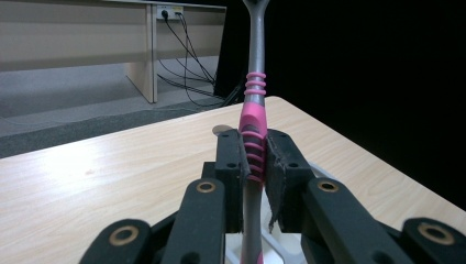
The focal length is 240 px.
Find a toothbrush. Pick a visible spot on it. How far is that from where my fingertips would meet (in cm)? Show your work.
Where the fingertips would meet: at (253, 147), depth: about 11.4 cm
Toothbrush: at (253, 119), depth: about 10.1 cm
Ahead = object depth - fingertip depth = 10.1 - 11.4 = -1.3 cm
Right of the fingertips: about -0.1 cm
Down from the fingertips: about -1.3 cm
Distance = sqrt(ahead^2 + right^2 + down^2) = sqrt((-1.3)^2 + (-0.1)^2 + (-1.3)^2) = 1.8 cm
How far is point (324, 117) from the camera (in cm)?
116.0
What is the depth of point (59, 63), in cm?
127.5
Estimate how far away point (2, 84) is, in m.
1.632
